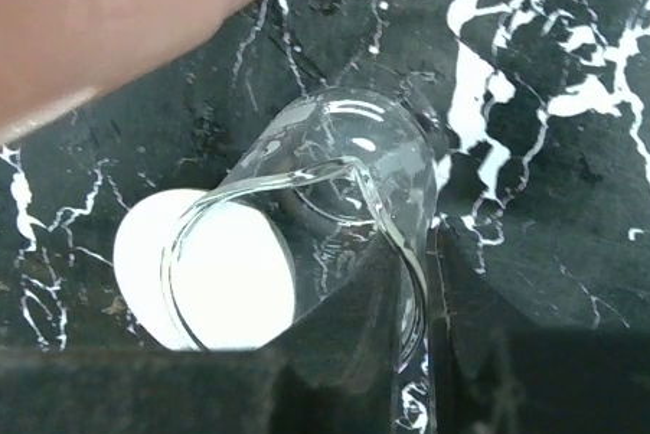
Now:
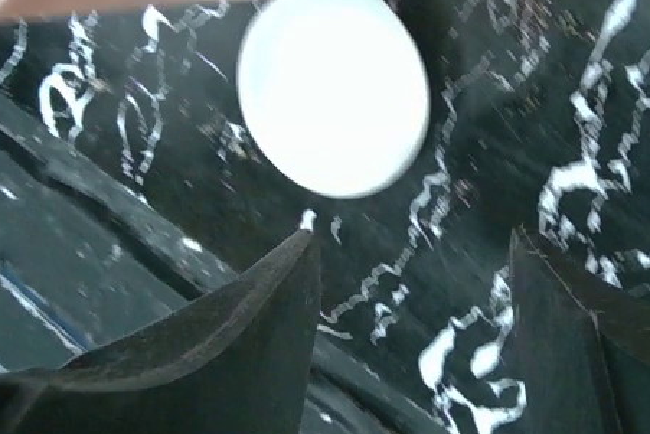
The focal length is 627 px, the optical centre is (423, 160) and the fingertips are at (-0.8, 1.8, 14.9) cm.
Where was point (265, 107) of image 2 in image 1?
[153, 282]
